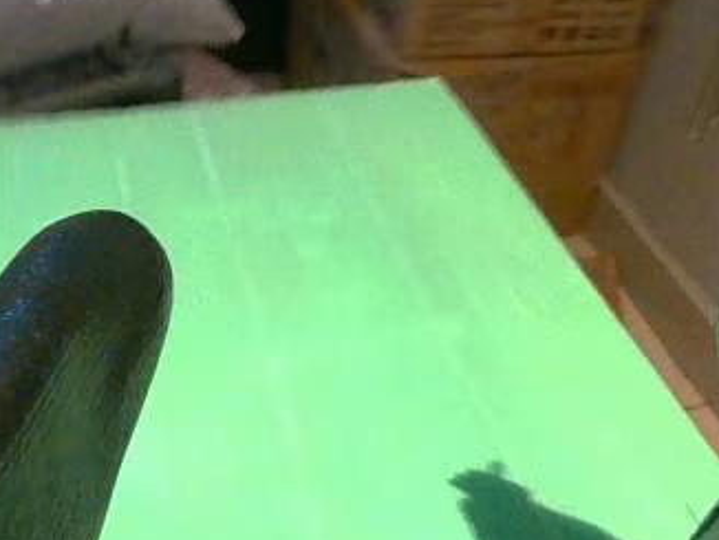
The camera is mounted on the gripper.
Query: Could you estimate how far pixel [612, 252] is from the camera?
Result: about 45.6 in
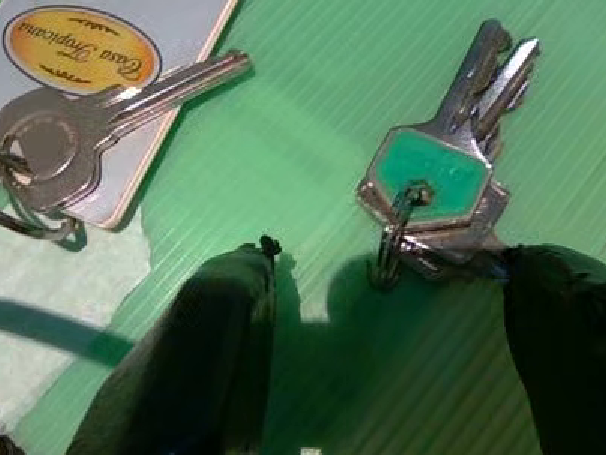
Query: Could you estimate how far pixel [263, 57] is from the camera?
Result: about 5.1 in
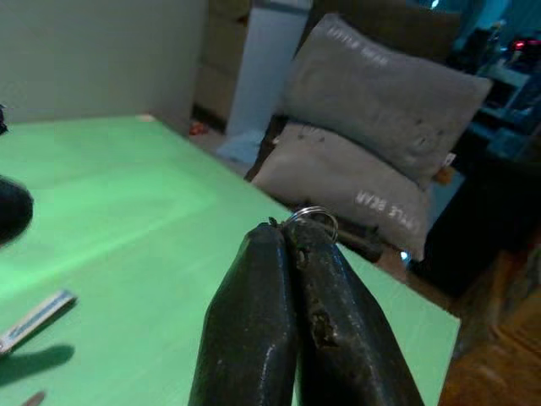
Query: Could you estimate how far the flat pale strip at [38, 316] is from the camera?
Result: about 10.3 in
